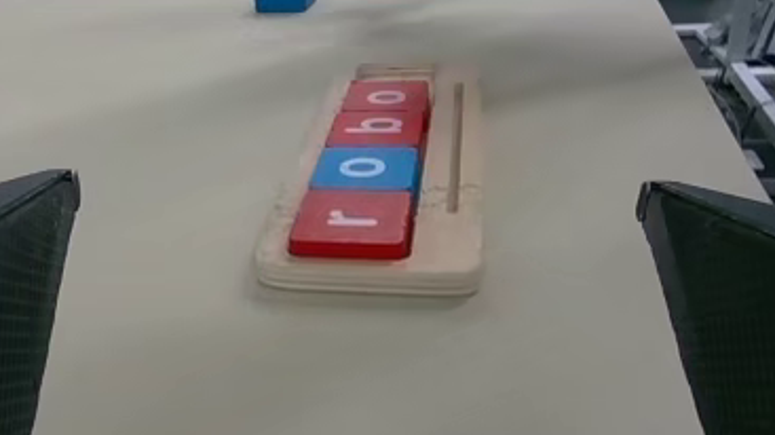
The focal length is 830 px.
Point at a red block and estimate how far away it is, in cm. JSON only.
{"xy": [338, 222], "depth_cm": 22.5}
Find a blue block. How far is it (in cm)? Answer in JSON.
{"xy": [345, 167], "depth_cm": 25.6}
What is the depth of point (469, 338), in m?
0.198
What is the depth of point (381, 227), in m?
0.221
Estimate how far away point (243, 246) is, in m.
0.245
